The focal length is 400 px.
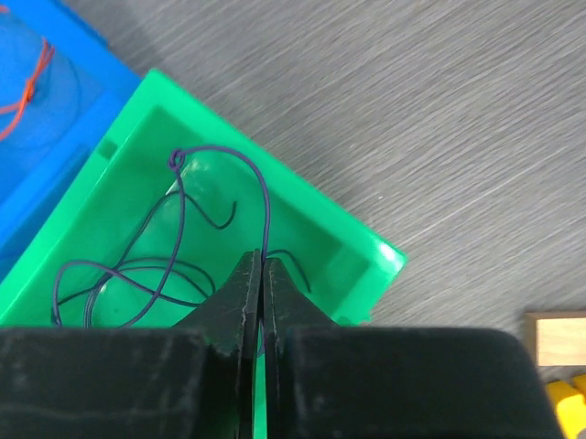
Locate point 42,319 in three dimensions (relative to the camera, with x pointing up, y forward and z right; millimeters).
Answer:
(-47, 179, -118)

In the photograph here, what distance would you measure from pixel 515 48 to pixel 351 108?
94 millimetres

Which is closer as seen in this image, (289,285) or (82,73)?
(289,285)

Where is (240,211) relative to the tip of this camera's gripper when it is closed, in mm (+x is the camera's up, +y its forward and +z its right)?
(22, 73, -18)

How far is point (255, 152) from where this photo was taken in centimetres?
14.4

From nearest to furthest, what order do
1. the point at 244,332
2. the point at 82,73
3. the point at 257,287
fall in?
the point at 244,332, the point at 257,287, the point at 82,73

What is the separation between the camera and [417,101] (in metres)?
0.223

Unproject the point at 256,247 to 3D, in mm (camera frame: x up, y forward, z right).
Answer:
(-16, 224, -21)

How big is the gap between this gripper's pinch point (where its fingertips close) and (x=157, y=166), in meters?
0.077

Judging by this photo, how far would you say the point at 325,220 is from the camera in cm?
14.6

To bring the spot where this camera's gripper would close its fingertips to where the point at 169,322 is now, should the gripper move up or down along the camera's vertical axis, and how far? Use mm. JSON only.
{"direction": "down", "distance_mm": 43}

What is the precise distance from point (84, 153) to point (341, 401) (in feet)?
0.575

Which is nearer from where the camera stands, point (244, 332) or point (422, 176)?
point (244, 332)

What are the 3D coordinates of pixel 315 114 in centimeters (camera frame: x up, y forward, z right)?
(5.9, 22.3, 1.2)

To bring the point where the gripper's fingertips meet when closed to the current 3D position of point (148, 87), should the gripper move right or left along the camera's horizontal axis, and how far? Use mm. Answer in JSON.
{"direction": "left", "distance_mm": 42}

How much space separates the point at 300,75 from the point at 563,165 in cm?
15.2

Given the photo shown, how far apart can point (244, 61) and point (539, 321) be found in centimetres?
21.3

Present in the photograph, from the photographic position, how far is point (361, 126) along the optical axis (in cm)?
22.3

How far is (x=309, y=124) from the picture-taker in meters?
0.224

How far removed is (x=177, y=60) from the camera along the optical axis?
22.3 cm

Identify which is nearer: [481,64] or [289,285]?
[289,285]

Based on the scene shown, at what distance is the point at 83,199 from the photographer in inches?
5.84

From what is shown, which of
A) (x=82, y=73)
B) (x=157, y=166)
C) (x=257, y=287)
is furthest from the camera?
(x=82, y=73)

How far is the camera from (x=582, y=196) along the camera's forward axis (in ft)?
0.735

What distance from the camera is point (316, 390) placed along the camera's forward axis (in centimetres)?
3.2

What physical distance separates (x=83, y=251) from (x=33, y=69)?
12.5 centimetres

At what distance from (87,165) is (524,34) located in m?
0.231
